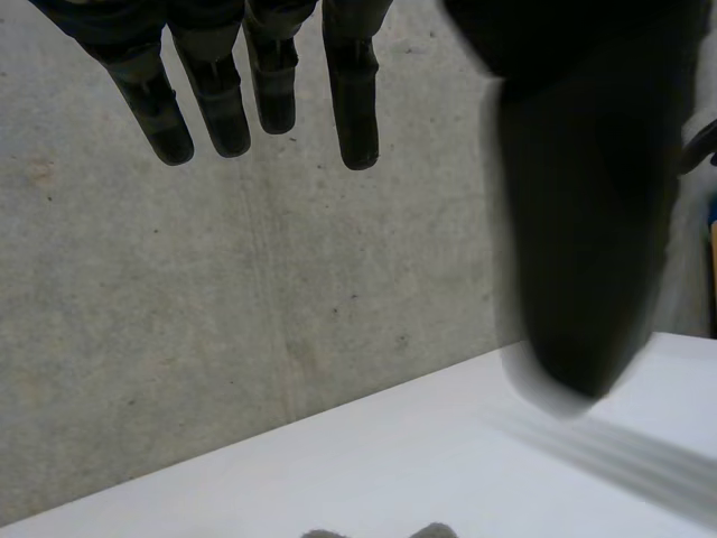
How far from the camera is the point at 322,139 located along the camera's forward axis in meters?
0.686

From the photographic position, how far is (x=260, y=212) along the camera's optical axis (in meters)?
0.647

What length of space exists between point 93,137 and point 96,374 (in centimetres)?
30.0

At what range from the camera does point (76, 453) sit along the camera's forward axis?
55.0cm

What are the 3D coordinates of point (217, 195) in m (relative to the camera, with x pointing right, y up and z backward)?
(-0.199, 0.109, -0.618)

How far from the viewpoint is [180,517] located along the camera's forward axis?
49.8 cm

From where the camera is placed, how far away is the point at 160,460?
1.948 ft

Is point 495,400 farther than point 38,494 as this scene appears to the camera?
Yes

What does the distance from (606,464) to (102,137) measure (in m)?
0.709

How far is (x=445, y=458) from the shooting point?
0.525 meters

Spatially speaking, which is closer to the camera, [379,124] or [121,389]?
[121,389]

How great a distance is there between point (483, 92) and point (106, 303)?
28.75 inches

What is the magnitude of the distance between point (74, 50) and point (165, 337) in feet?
1.227

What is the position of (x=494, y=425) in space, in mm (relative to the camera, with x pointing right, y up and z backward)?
(182, -206, -591)

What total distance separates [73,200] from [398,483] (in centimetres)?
51.6

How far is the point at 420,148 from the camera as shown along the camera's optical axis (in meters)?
0.771

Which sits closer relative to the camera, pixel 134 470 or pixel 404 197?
pixel 134 470

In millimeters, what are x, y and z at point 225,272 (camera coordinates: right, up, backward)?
(-191, 0, -627)

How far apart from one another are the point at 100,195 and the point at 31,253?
4.08 inches

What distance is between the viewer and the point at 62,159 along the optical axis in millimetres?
531

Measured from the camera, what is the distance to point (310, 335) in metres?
0.689
